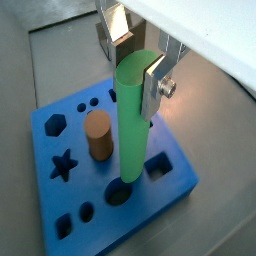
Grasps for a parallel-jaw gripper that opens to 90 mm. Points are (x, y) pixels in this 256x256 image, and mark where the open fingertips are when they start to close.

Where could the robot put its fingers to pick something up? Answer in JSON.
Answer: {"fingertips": [[81, 144], [118, 132]]}

